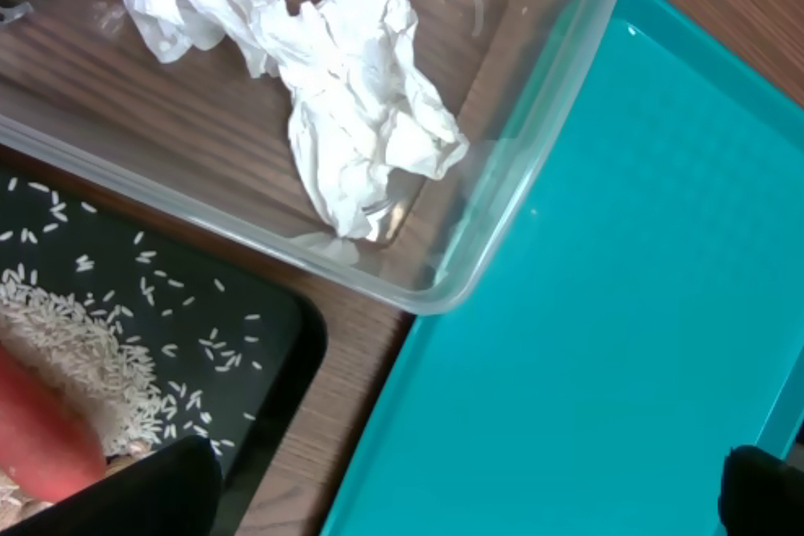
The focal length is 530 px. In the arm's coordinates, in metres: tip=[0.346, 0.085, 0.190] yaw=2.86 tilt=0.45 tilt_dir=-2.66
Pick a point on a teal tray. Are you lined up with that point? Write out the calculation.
Teal tray: pixel (630, 352)
Going straight down, the gripper lands at: (347, 287)
Offset right in the image ≈ 0.179 m
Offset up in the image ≈ -0.051 m
Image right, in the arm's axes = (cos(yaw), sin(yaw)) = (cos(2.86), sin(2.86)) = (-0.961, 0.278)
Image up, in the arm's axes = (-sin(yaw), cos(yaw)) = (-0.278, -0.961)
Move = offset right × image right + offset up × image up = 0.179 × (-0.961, 0.278) + (-0.051) × (-0.278, -0.961) = (-0.158, 0.099) m
Target = tip + move = (0.346, 0.085) + (-0.158, 0.099) = (0.188, 0.184) m
Distance to move = √((-0.158)² + 0.099²) = 0.186 m
Lined up (within 0.02 m)? 0.186 ≥ 0.02, so no
